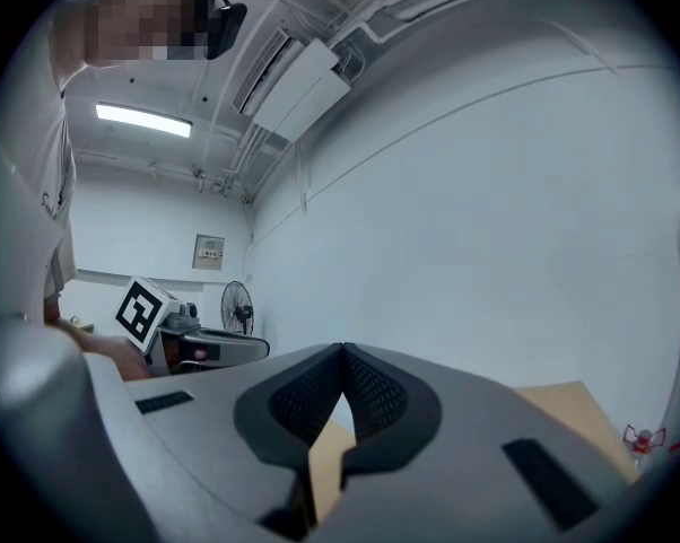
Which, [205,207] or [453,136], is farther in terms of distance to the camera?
[205,207]

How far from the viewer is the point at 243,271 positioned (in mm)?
2768

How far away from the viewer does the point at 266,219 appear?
94.90 inches

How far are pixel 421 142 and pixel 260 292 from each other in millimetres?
2452

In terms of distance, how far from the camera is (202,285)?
228.8cm

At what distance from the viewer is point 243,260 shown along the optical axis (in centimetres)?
278.4

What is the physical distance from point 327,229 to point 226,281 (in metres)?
2.217

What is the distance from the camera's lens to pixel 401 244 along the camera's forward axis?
0.868m

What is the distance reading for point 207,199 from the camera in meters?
2.407

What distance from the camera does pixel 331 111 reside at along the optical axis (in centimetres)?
152.2

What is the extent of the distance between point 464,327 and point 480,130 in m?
0.975

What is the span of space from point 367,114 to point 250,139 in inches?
59.84

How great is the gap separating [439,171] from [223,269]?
3096mm

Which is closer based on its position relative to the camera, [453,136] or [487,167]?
[487,167]

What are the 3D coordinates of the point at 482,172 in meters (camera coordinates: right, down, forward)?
(0.655, -0.449, 0.557)

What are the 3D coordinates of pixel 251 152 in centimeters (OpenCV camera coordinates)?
(-123.7, -160.3, 187.8)

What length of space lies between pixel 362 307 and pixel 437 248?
552mm

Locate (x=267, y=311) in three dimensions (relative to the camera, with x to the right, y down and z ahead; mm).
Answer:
(-935, 513, 2083)

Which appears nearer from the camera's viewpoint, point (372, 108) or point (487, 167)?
point (487, 167)

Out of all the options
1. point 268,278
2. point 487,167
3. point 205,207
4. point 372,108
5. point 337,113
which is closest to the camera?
point 487,167

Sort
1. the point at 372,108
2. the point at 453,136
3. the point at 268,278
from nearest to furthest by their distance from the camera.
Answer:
the point at 453,136, the point at 372,108, the point at 268,278

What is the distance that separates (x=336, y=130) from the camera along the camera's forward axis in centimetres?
141.1

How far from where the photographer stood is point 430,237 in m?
0.750
